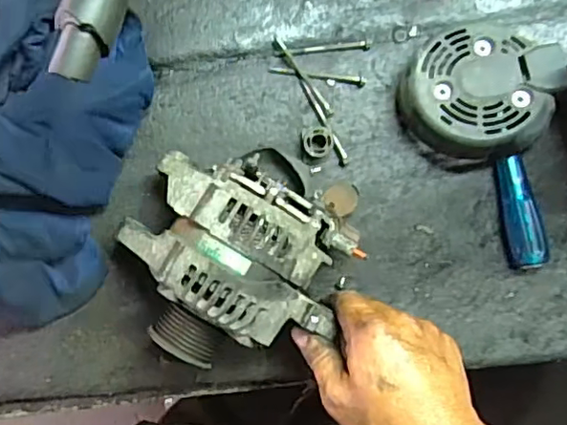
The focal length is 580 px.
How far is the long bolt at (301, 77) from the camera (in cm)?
49.7
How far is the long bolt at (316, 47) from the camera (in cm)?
49.8
